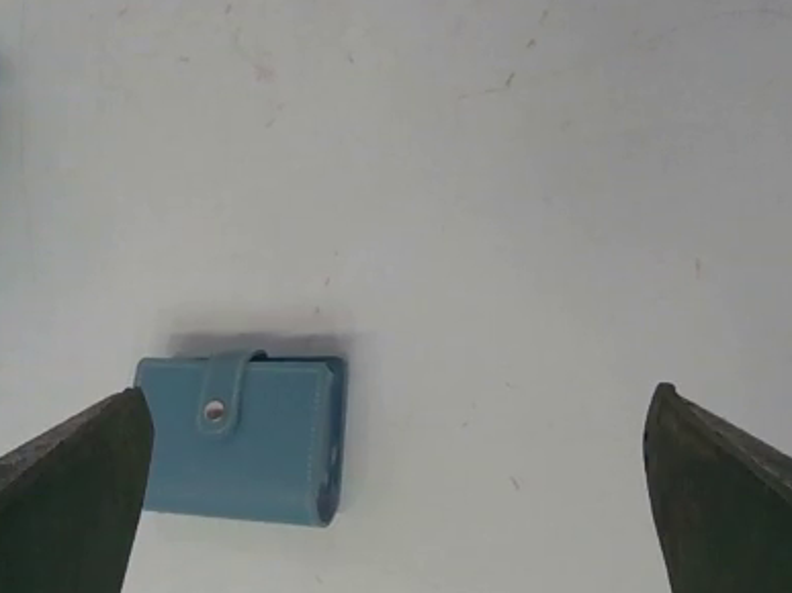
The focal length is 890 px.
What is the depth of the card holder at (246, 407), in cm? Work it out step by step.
Real size ≈ 7.5 cm
Opposite edges: (230, 518), (245, 351)
Size in the image = √((245 - 230)² + (518 - 351)²) = 168 px
Distance from the camera = focal length × real size / size in the image = 890 × 7.5 / 168 = 39.7 cm
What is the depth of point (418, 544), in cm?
38.1
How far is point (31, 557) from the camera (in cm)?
10.1
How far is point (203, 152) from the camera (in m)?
0.476
